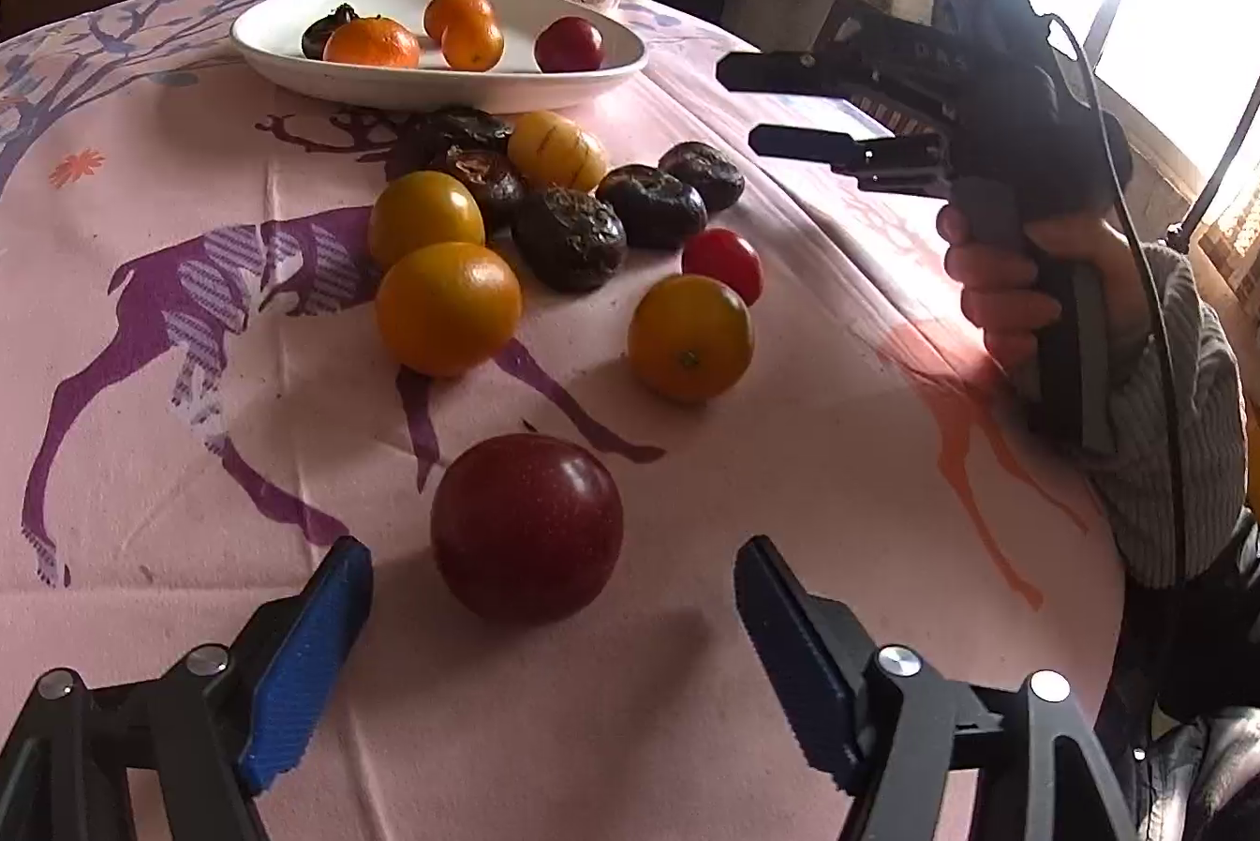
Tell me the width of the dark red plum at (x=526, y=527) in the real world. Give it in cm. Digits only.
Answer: 3.6
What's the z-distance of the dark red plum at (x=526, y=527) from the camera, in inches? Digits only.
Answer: 3.8
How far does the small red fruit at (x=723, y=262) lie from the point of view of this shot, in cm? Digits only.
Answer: 19.2
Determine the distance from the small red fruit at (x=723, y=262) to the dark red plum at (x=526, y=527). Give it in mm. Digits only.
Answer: 135
